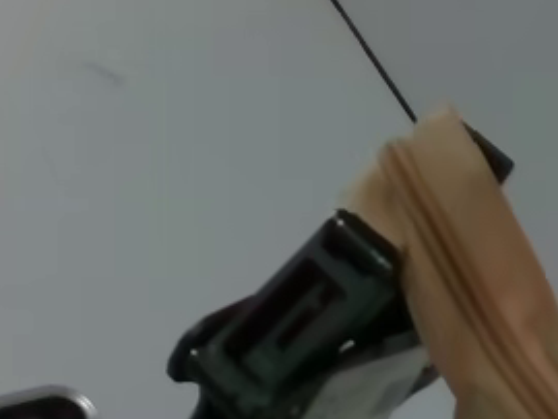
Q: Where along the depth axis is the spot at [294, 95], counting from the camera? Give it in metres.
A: Roughly 0.798 m
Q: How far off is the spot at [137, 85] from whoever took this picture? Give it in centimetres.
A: Roughly 78.0 cm
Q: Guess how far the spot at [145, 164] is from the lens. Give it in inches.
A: Roughly 30.8 in
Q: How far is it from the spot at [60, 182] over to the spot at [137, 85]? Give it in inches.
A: Roughly 3.0 in
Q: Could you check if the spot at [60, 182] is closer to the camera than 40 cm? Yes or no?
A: No
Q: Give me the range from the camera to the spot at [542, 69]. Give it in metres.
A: Roughly 0.683 m
